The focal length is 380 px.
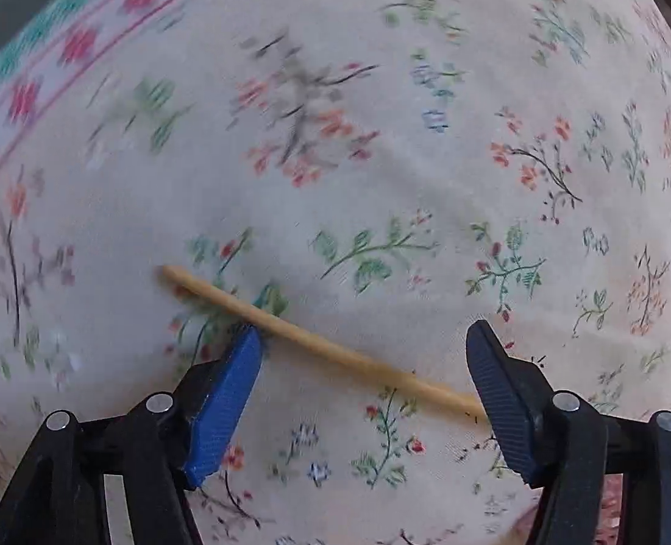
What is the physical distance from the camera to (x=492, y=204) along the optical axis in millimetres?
147

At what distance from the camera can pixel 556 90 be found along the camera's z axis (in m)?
0.147

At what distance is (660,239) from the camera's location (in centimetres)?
17.8

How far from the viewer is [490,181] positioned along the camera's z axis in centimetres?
14.5

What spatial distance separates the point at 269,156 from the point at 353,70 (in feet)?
0.150

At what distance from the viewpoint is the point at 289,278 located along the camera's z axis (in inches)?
5.14

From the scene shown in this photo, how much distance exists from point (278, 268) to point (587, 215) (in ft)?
0.507

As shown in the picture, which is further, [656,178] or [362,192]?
[656,178]

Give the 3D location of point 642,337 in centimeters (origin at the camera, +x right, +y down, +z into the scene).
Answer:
(20.0, 4.9, 18.5)

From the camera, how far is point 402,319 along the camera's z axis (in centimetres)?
14.3

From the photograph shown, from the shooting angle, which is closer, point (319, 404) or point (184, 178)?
point (184, 178)

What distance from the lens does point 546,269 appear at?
15.8 centimetres

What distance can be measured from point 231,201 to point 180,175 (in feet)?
0.066

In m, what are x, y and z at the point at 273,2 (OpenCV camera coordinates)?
(-0.026, -0.101, 0.114)

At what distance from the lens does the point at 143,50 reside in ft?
0.344

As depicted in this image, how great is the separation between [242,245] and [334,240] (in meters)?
0.032

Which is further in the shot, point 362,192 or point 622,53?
point 622,53

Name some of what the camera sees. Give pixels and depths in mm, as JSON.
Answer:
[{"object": "desk", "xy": [306, 19], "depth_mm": 118}]
